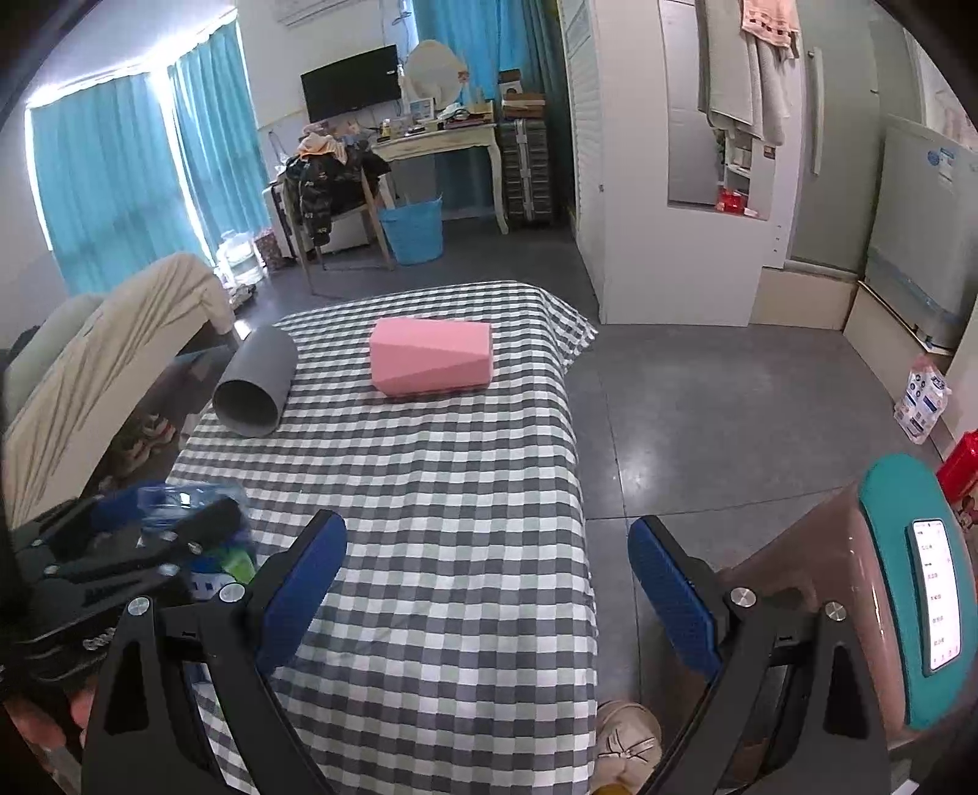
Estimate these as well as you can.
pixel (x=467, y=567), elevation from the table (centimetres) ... 0.0
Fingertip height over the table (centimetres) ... 9.3
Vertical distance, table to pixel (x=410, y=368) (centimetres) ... 3.5
